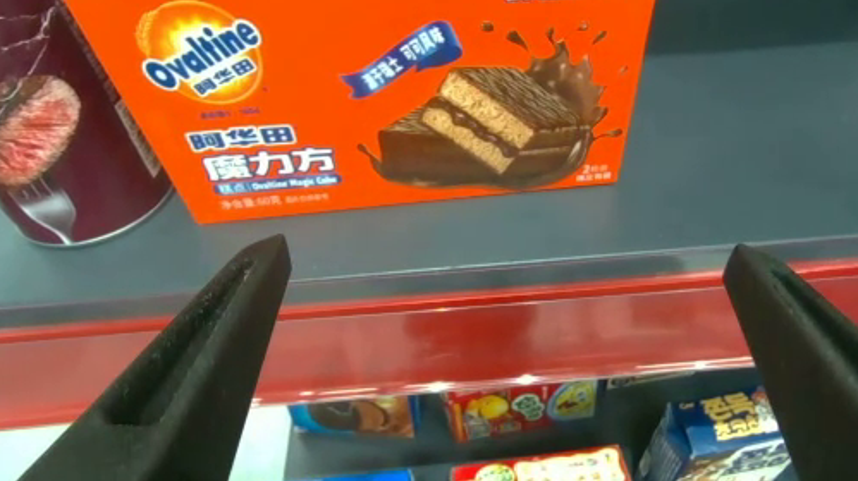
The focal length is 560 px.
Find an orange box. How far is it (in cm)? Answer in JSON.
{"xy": [377, 88], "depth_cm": 18.2}
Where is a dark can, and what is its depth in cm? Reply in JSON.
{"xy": [31, 131], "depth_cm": 18.6}
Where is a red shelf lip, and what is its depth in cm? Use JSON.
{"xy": [480, 327], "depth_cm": 20.2}
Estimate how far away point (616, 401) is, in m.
0.582
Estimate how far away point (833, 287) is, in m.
0.199
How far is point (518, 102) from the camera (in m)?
0.190
